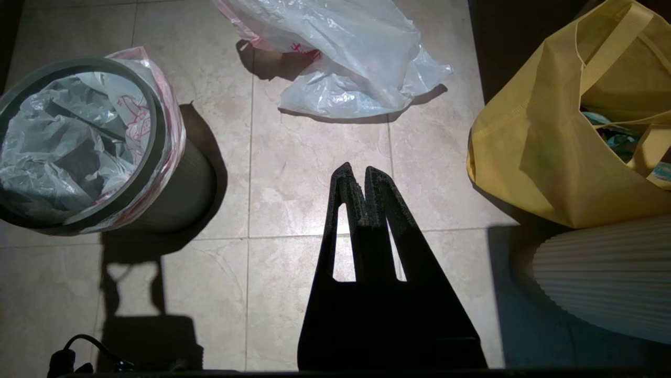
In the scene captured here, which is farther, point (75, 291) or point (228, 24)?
point (228, 24)

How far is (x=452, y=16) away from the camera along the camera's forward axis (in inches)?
30.94

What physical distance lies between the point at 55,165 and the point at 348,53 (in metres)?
0.49

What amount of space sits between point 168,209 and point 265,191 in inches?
7.95

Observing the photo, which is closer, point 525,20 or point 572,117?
point 572,117

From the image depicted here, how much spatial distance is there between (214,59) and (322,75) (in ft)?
1.00

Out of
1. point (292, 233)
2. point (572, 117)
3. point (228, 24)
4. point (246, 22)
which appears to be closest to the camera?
point (572, 117)

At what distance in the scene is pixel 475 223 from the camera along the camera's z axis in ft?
2.21

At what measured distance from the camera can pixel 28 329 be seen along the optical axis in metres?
0.66

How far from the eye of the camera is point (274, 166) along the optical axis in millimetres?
725

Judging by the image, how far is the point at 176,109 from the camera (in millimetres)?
511

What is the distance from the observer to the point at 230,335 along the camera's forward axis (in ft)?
2.13

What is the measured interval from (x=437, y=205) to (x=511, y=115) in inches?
8.64

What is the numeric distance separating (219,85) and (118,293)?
492 mm

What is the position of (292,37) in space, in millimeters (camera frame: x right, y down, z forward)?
(-79, -276, 610)

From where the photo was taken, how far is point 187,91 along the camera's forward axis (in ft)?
2.56

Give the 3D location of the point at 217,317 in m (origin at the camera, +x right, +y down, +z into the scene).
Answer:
(-0.233, 0.248, 0.658)

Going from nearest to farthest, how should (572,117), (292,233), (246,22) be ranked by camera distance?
(572,117) → (246,22) → (292,233)

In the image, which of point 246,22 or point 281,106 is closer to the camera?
point 246,22

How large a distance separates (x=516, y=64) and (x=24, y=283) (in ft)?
3.74

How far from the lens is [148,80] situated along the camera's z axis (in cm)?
48.9

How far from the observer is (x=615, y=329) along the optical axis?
449 mm

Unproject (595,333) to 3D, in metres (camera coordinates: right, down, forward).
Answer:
(0.476, 0.262, 0.613)
